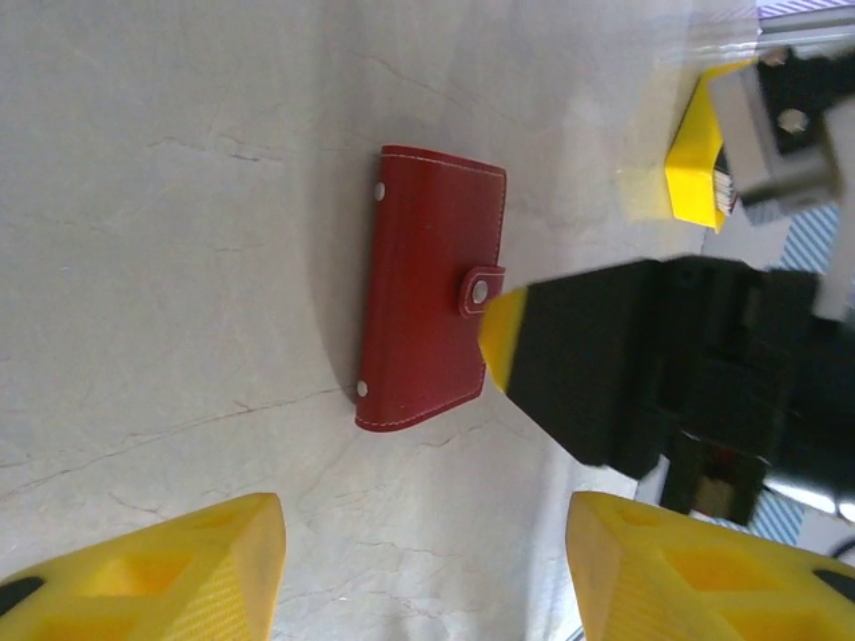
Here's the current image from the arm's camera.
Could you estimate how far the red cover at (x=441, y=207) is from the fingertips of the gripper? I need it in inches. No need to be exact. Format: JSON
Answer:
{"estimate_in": 5}
